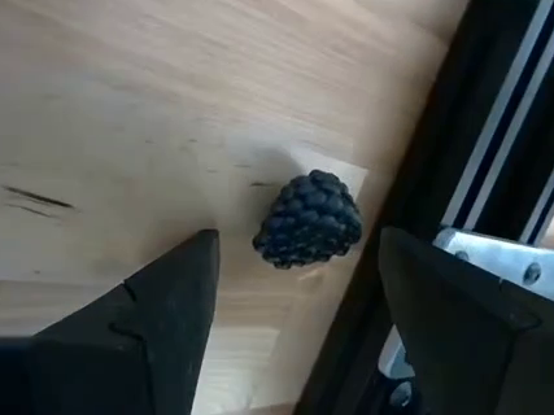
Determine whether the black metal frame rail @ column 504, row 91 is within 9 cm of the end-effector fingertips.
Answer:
Yes.
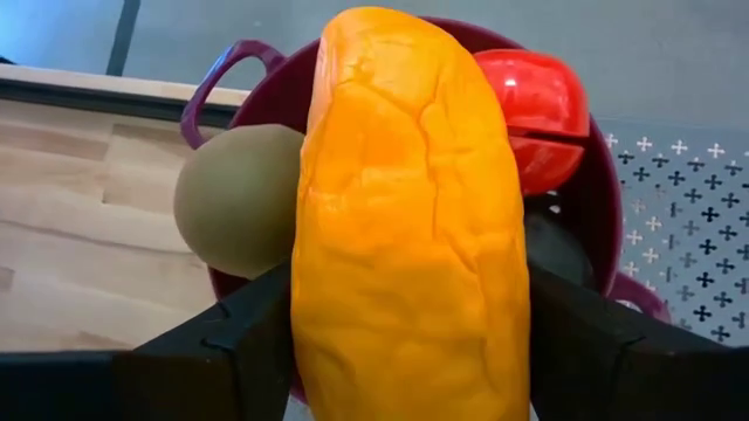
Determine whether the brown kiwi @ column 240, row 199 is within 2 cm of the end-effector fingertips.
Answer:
No.
